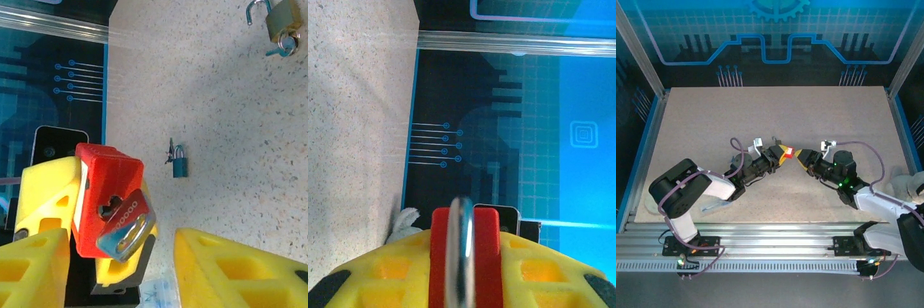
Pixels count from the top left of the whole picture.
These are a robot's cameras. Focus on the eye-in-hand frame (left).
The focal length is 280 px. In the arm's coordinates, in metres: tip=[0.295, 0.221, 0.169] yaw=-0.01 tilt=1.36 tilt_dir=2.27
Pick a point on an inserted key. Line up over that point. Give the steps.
Inserted key: at (130, 228)
Where the gripper would land: (121, 242)
Gap right in the picture ≈ 0.008 m
Gap up in the picture ≈ 0.004 m
Picture right, in the arm's axes = (cos(yaw), sin(yaw)) = (cos(-0.01), sin(-0.01)) = (1.000, -0.010)
Picture up, in the arm's axes = (-sin(yaw), cos(yaw)) = (0.010, 1.000)
Move = gap right * picture right + gap up * picture up = 0.008 * (1.000, -0.010) + 0.004 * (0.010, 1.000) = (0.008, 0.004) m
New position = tip + move = (0.295, 0.221) + (0.008, 0.004) = (0.303, 0.225) m
Length of the move = sqrt(0.008^2 + 0.004^2) = 0.009 m
Lined up already (within 0.02 m)? 0.009 < 0.02, so yes
